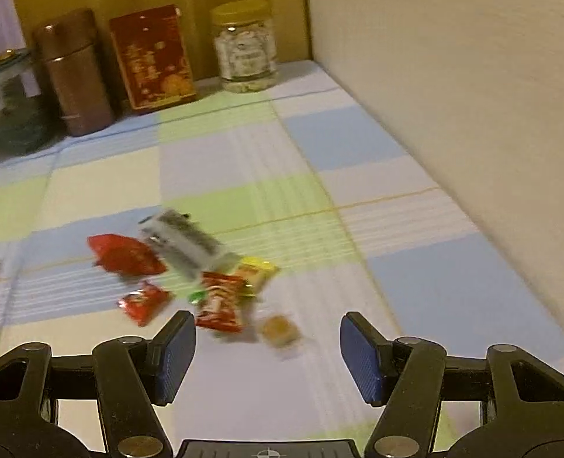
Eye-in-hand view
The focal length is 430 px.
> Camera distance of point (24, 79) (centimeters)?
About 57.9 cm
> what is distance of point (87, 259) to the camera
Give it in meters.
About 0.415 m
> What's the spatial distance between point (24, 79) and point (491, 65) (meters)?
About 0.648 m
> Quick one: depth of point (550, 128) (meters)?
About 0.264 m
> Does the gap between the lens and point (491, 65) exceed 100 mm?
Yes
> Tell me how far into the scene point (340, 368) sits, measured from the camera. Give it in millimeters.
About 296 mm
